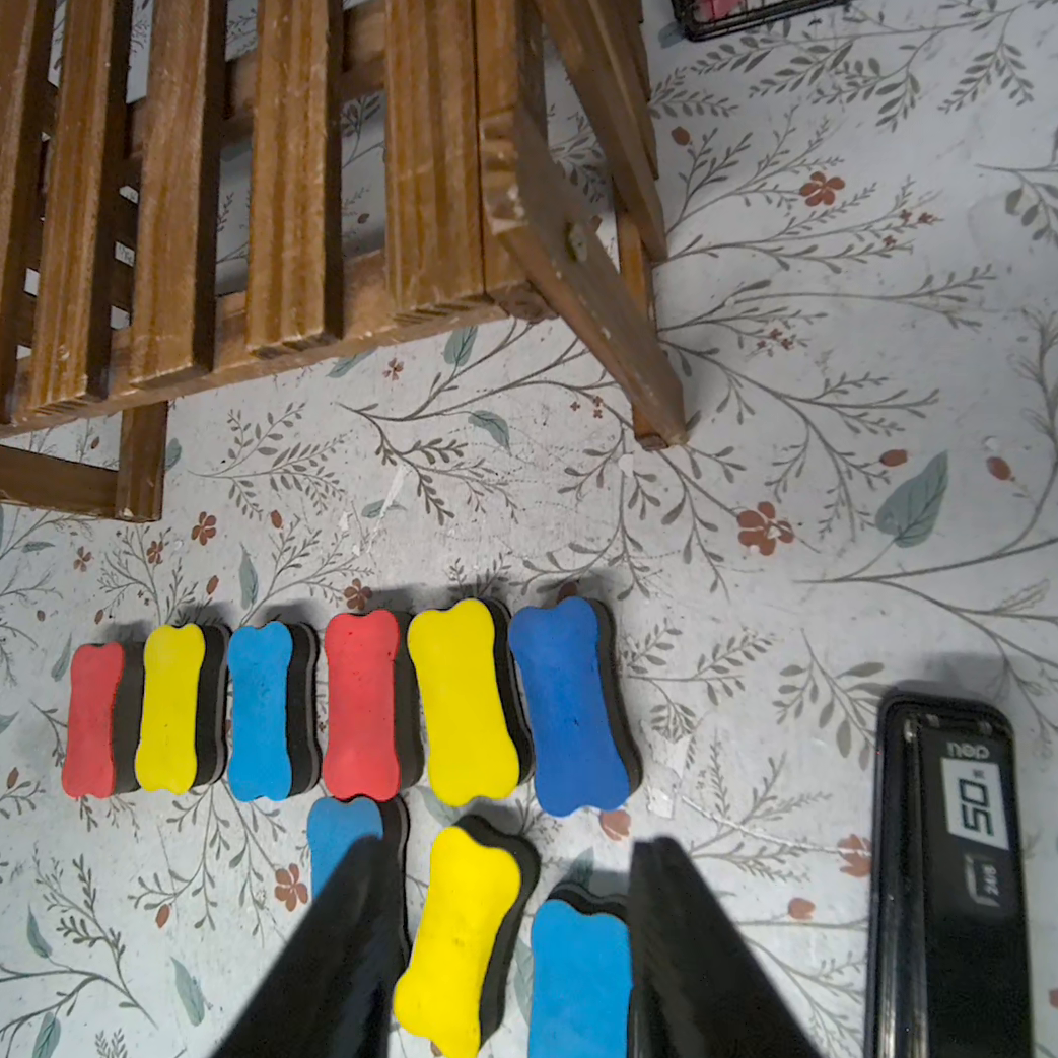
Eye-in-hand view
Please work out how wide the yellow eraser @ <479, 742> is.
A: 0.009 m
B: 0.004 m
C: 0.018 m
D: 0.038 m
D
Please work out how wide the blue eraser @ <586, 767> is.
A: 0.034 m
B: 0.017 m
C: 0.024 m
A
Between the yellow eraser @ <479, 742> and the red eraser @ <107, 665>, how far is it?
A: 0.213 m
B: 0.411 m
A
